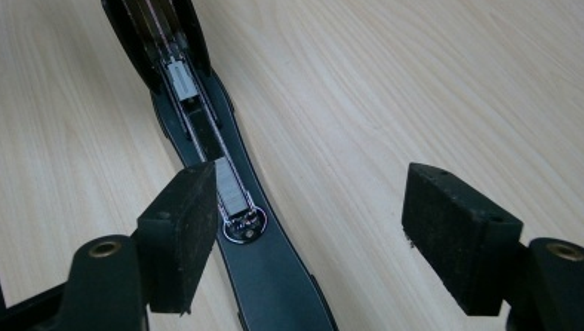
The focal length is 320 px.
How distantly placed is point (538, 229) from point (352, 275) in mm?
135

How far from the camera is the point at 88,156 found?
22.4 cm

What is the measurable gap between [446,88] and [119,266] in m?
0.267

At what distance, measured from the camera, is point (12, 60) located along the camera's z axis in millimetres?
249

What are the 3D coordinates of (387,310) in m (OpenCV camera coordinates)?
(0.059, 0.090, 0.201)

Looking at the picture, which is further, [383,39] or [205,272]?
[383,39]

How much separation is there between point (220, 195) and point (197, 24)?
4.01 inches

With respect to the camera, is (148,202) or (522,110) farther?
(522,110)

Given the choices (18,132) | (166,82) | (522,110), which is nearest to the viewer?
(166,82)

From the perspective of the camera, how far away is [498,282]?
0.229 ft

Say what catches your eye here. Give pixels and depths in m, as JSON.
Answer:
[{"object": "staple channel", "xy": [224, 187], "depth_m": 0.181}]

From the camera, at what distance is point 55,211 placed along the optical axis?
0.210 m

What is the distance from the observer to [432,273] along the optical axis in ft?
0.689

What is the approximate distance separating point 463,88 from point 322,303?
0.200 m

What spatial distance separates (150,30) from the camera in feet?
0.637

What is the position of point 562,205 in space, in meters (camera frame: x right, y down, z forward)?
(0.191, 0.028, 0.232)

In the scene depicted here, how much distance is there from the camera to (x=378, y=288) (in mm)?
205

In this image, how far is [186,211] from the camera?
0.239 ft
